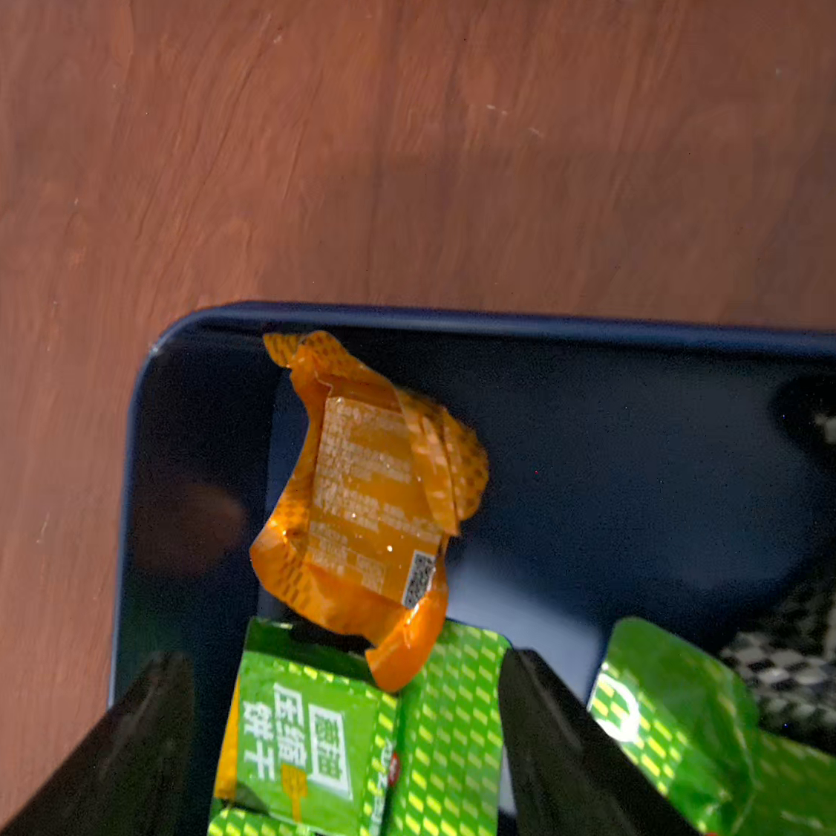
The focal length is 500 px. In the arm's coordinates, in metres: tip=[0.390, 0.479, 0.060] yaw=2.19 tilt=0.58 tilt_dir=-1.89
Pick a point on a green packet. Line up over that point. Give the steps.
Green packet: pixel (760, 791)
Where the gripper would land: (384, 647)
Error right in the image ≈ 0.067 m
Error up in the image ≈ -0.010 m
Image right, in the arm's axes = (cos(yaw), sin(yaw)) = (cos(2.19), sin(2.19)) = (-0.580, 0.814)
Image up, in the arm's axes = (-sin(yaw), cos(yaw)) = (-0.814, -0.580)
Move = error right · image right + error up · image up = 0.067 · (-0.580, 0.814) + (-0.010) · (-0.814, -0.580) = (-0.031, 0.060) m
Target = tip + move = (0.390, 0.479) + (-0.031, 0.060) = (0.359, 0.539) m
Distance to move = √((-0.031)² + 0.060²) = 0.068 m
Lined up already (within 0.02 m)? 0.068 ≥ 0.02, so no
